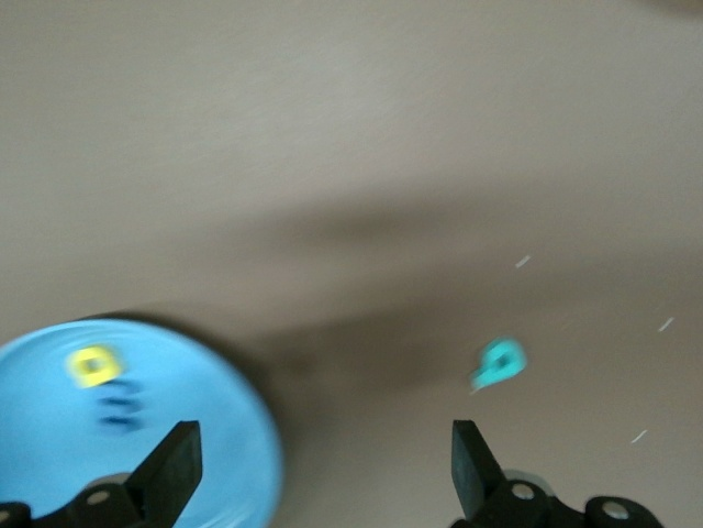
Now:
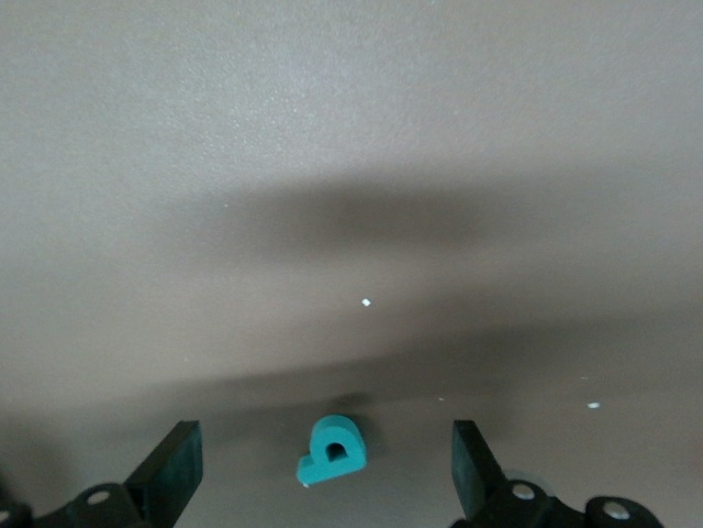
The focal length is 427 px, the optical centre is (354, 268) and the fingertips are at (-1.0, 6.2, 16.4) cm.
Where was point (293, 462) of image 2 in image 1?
[464, 376]
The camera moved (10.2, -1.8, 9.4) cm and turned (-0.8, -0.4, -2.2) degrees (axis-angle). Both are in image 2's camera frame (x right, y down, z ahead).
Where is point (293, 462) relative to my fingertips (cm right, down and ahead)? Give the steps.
Match in image 1: (464, 376)
Lens distortion: small
Corrected for the turn = (464, 376) rotated by (0.8, 0.4, 2.2) degrees = (463, 374)
Parallax in x = 463 - 293 = 170 px
Pixels from centre = 463 - 354 = 109 px
Depth = (focal length * move right - pixels from centre * move ahead) / parallax = (427 * 10.2 - 109 * 9.4) / 170 = (4355.4 - 1024.6) / 170 = 3330.8 / 170 = 19.6 cm
Right of the camera = (x - centre x) * depth / focal length = (293 - 354) * 19.6 / 427 = -2.8 cm
Down from the camera = (y - centre y) * depth / focal length = (462 - 268) * 19.6 / 427 = 8.9 cm
Offset = (right, down, depth) - fingertips = (-2.8, 8.9, 19.6) - (-1.0, 6.2, 16.4) = (-1.8, 2.7, 3.2) cm
Between the fingers? no
